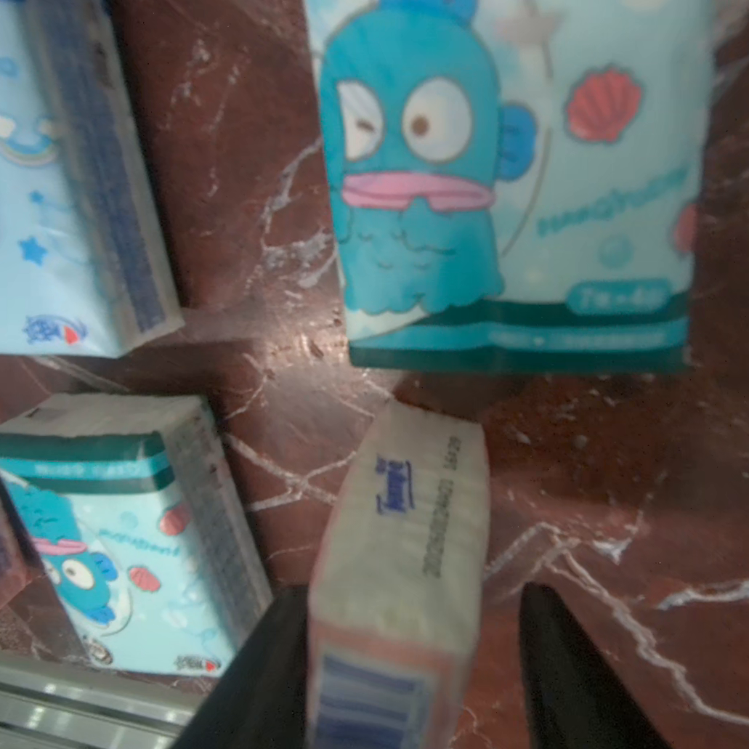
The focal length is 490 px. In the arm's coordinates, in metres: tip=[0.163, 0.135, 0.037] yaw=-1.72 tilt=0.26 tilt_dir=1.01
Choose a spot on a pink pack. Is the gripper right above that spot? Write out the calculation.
Pink pack: at (401, 505)
Spot straight below the gripper: (417, 610)
Offset right in the image ~ -0.002 m
Offset up in the image ~ 0.023 m
Image right, in the arm's axes = (cos(yaw), sin(yaw)) = (cos(-1.72), sin(-1.72)) = (-0.149, -0.989)
Image up, in the arm's axes = (-sin(yaw), cos(yaw)) = (0.989, -0.149)
Move = offset right * image right + offset up * image up = -0.002 * (-0.149, -0.989) + 0.023 * (0.989, -0.149) = (0.023, -0.001) m
Target = tip + move = (0.163, 0.135) + (0.023, -0.001) = (0.186, 0.134) m
Distance to move = sqrt(0.023**2 + (-0.001)**2) = 0.023 m
Lined up (within 0.02 m)? 0.023 >= 0.02, so no
